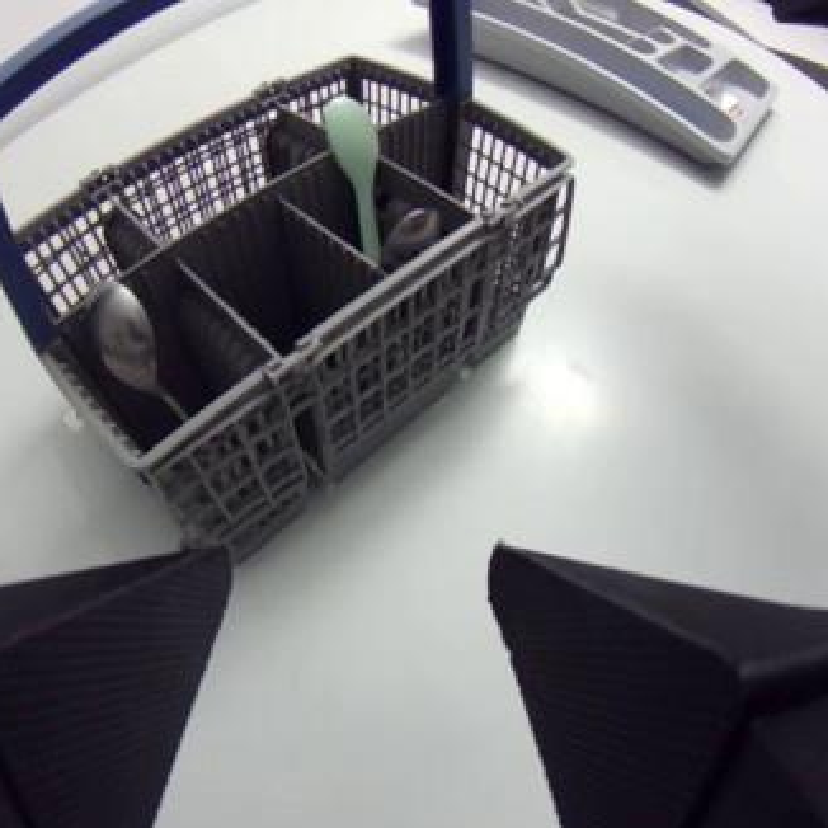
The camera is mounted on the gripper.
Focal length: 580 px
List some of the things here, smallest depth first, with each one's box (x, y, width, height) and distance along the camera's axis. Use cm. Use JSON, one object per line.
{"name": "gray plastic cutlery tray", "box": [15, 58, 559, 501], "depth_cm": 17.7}
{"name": "metal spoon", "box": [86, 279, 102, 143], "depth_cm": 18.7}
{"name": "mint green spoon", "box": [323, 97, 58, 167], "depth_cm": 22.4}
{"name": "gray plastic cutlery tray", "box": [472, 0, 305, 165], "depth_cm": 44.6}

